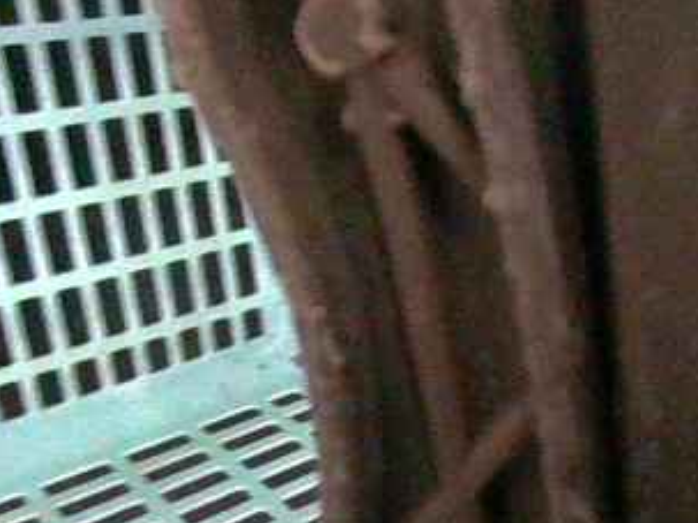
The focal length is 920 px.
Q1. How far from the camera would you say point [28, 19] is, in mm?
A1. It's 304 mm away.

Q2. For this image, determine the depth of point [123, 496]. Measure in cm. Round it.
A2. 30 cm.

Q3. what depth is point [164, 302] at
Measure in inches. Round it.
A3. It's about 14 in away.

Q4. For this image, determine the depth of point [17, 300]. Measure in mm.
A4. Somewhere near 318 mm.

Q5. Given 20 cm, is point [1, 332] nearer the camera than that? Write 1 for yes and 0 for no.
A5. 0

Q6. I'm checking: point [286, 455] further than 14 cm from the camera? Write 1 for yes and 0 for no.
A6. 1

